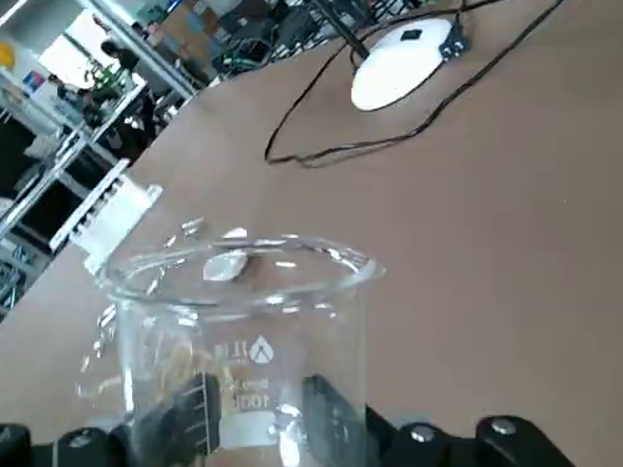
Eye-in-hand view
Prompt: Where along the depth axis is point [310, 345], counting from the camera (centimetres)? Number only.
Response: 13.5

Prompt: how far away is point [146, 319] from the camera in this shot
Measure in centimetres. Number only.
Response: 10.4

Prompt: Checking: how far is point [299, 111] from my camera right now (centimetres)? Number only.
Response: 71.8

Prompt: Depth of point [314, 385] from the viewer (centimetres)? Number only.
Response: 11.6

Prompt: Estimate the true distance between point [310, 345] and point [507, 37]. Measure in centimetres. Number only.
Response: 42.4

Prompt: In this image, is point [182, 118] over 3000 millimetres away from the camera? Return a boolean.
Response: false

